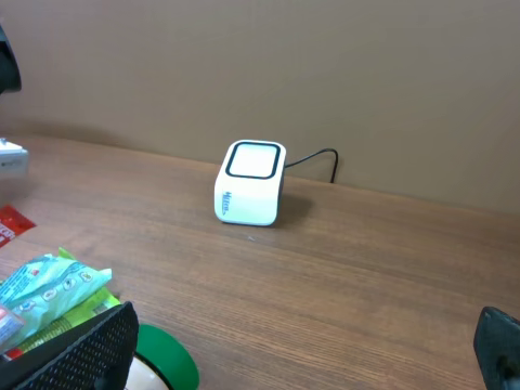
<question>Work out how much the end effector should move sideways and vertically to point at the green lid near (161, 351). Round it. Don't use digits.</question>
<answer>Left by four inches and down by five inches</answer>
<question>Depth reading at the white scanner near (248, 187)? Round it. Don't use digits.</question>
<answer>Nineteen inches</answer>
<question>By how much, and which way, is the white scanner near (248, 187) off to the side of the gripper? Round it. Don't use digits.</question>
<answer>Left by three inches</answer>
